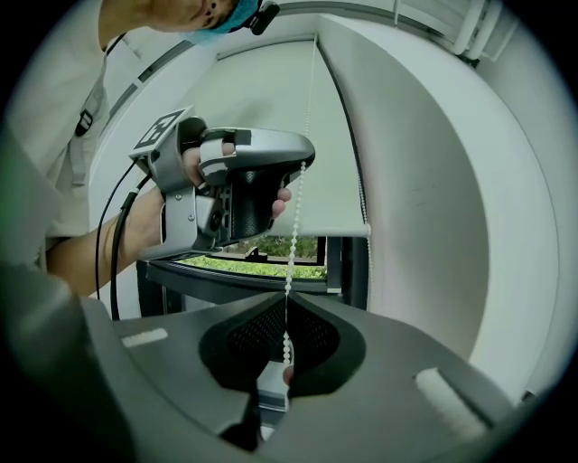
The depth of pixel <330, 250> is 30.5cm.
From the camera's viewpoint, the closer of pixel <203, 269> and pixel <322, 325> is pixel <322, 325>.
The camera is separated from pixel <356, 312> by 6.9cm.
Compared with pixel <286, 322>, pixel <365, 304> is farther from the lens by 14.0cm.
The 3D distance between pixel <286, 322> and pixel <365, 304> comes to 22.3cm.
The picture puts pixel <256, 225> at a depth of 14.0cm.
